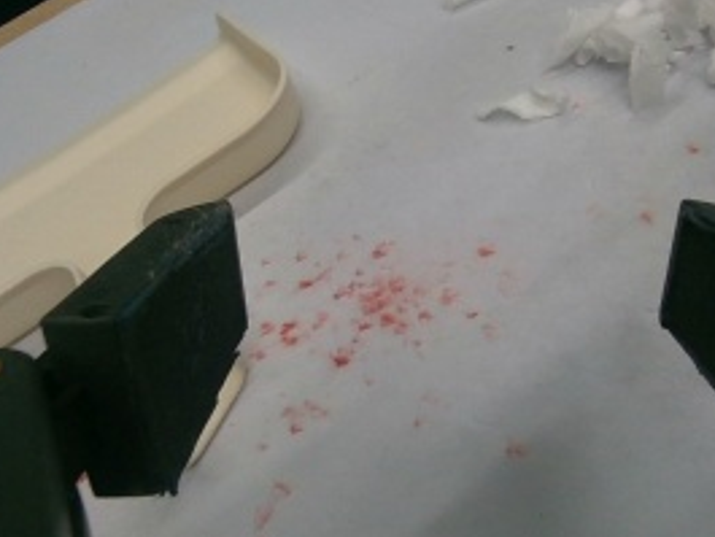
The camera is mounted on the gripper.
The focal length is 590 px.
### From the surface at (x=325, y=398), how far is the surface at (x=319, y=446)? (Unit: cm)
1.3 centimetres

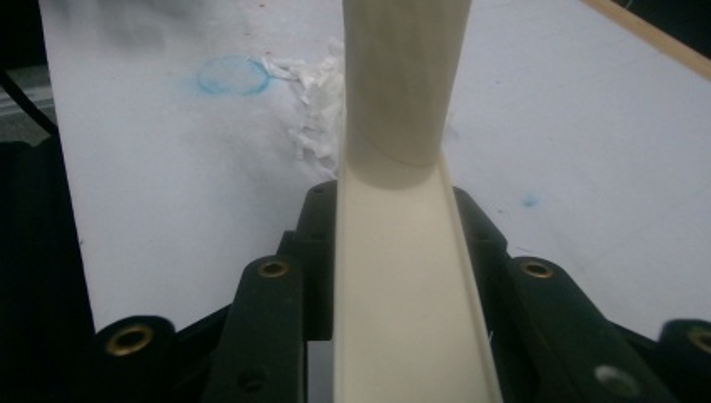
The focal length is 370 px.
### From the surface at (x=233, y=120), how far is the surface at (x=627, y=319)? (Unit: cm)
24.3 centimetres

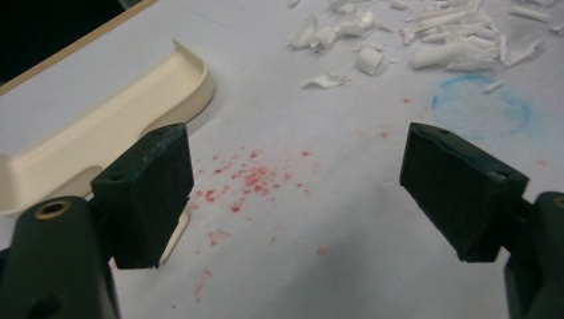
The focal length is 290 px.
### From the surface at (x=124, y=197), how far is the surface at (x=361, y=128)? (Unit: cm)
13.5 centimetres

